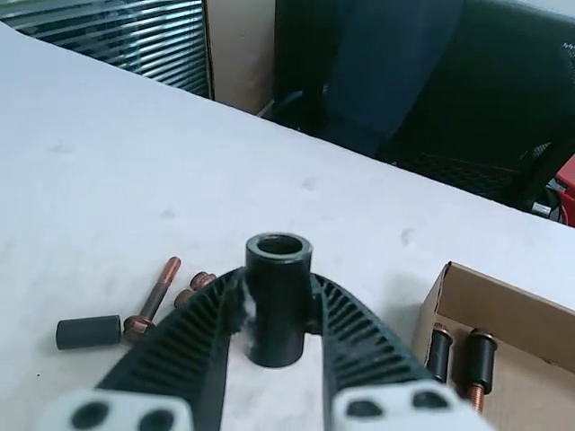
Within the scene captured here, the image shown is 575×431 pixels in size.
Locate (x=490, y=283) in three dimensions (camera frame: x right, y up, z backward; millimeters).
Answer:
(140, -48, -292)

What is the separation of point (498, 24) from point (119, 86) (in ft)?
1.771

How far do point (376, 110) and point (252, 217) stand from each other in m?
0.297

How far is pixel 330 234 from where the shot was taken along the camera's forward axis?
0.389 metres

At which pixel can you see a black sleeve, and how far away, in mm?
[276,297], 119 mm

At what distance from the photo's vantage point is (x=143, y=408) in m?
0.074

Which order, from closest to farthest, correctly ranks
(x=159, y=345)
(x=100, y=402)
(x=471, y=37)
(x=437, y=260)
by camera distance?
1. (x=100, y=402)
2. (x=159, y=345)
3. (x=437, y=260)
4. (x=471, y=37)

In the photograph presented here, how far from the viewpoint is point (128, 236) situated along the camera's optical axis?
0.343 metres

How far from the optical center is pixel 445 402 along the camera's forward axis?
7.5cm

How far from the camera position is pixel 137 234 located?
347 millimetres

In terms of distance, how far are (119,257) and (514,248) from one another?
0.380 m

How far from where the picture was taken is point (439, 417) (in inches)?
2.82

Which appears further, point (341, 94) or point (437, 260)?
point (341, 94)

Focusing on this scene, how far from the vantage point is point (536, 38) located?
1.878 ft

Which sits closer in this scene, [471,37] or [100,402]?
[100,402]

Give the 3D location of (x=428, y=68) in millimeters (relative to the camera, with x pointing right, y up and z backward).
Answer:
(184, 204, -564)

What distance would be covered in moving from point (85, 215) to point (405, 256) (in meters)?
0.290

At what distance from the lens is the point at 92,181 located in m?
0.395

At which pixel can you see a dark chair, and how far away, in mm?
(485, 99), 650 mm
